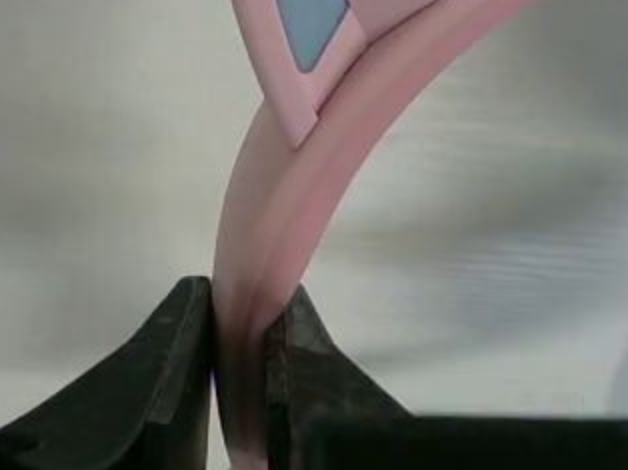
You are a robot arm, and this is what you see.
1. The spot at pixel (385, 97) and the spot at pixel (409, 423): which one is nearer to the camera?
the spot at pixel (409, 423)
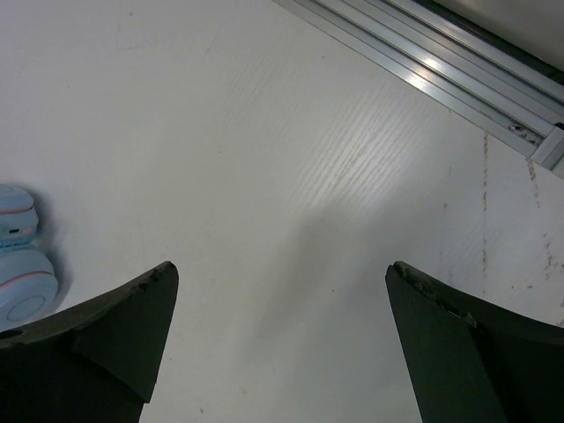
2. The spot at pixel (31, 96) and the spot at pixel (441, 215): which one is nearer to the camera?
the spot at pixel (441, 215)
